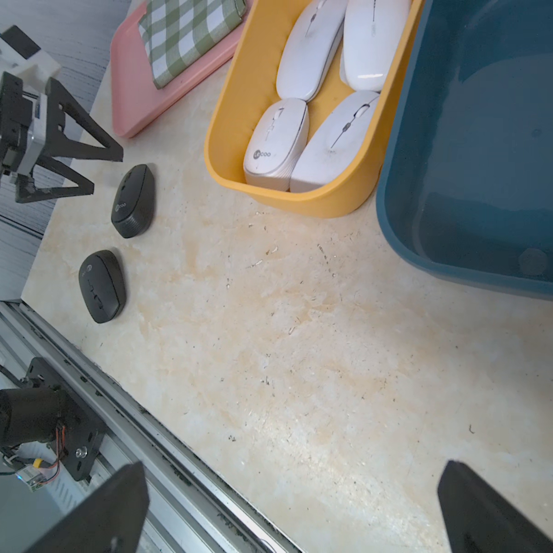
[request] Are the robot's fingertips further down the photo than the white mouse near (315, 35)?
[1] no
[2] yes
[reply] 2
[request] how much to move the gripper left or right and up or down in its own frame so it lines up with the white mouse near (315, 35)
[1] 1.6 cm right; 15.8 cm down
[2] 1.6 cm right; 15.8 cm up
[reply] 2
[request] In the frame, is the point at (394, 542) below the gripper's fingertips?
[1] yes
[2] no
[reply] 1
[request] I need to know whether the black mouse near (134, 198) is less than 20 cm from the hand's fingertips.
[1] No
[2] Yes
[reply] 1
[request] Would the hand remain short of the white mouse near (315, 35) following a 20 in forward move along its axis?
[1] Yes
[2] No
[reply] 2
